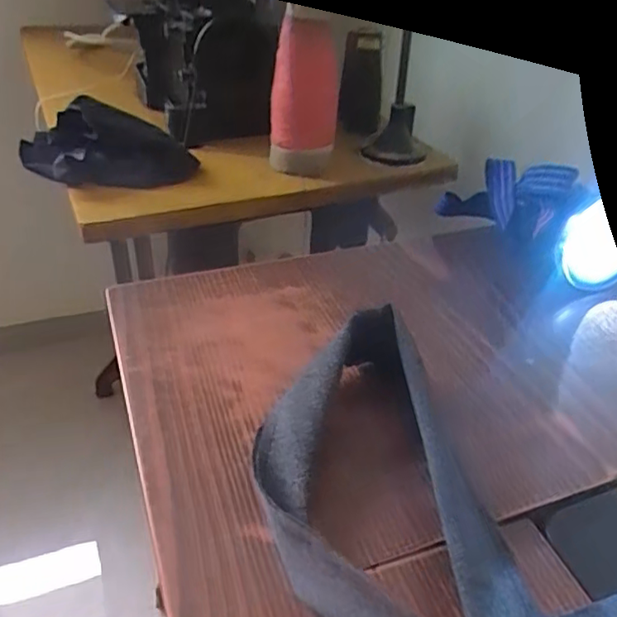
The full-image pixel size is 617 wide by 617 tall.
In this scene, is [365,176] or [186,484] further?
[365,176]

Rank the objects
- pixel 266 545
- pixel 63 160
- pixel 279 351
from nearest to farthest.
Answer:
pixel 266 545
pixel 279 351
pixel 63 160

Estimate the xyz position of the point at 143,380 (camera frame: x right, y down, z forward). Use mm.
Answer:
(-98, 43, 347)

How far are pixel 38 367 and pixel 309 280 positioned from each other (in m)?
1.204

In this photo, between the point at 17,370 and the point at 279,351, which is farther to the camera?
the point at 17,370

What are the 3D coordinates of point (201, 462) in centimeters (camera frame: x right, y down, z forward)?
(-5.5, 7.9, 29.8)

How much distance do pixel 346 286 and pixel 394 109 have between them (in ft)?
0.944

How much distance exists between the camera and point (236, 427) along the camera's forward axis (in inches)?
12.64

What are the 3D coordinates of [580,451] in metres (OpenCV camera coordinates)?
(0.149, 0.079, 0.320)

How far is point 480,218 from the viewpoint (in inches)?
19.32

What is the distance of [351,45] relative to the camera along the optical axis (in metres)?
0.627

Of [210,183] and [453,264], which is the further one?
[210,183]

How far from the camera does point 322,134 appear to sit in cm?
58.3

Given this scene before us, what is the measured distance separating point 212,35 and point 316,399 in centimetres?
48.6

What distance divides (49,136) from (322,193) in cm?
27.9

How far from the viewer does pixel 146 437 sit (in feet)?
1.016

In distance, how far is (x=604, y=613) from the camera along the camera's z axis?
0.249 m

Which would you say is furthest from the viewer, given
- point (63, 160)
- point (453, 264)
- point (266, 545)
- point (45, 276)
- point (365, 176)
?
point (45, 276)

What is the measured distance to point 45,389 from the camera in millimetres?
1448

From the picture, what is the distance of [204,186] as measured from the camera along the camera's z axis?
0.579 metres

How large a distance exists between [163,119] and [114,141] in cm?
14.6

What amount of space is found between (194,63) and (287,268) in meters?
0.333

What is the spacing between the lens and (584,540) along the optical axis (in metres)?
0.286
